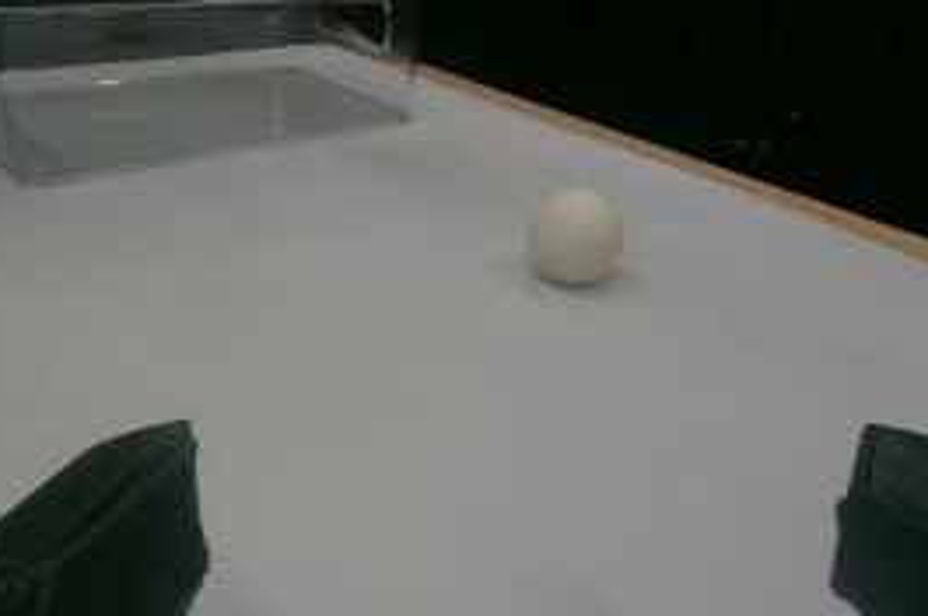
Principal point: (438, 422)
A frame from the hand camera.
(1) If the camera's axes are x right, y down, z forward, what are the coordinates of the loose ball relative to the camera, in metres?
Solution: [0.057, -0.076, 0.305]
